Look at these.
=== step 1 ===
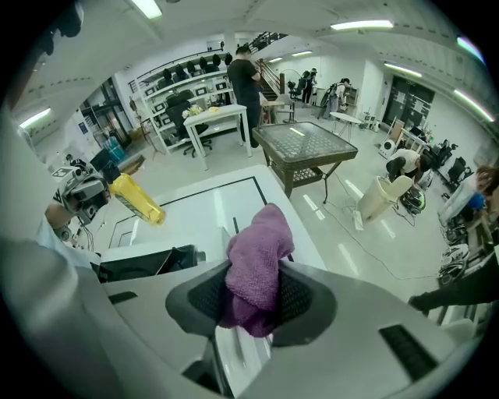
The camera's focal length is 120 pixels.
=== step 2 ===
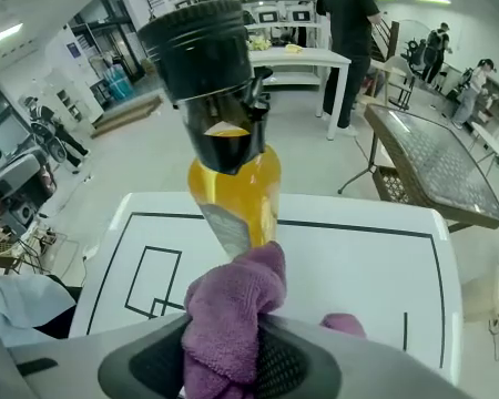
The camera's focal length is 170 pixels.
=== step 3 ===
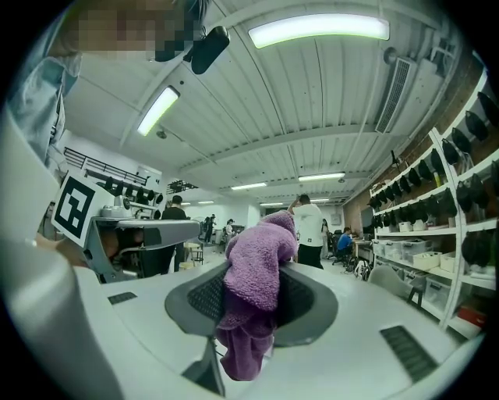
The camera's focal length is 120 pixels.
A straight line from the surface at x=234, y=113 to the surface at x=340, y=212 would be 560.3 cm long.
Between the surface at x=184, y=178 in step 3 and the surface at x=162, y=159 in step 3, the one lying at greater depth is the surface at x=184, y=178 in step 3.
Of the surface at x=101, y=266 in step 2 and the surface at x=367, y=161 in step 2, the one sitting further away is the surface at x=367, y=161 in step 2.
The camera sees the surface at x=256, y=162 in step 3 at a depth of 317.7 cm.
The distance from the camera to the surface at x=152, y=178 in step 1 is 191.7 cm.
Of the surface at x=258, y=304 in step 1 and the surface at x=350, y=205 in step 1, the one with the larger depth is the surface at x=350, y=205 in step 1.
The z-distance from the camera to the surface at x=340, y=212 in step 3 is 466.7 cm.
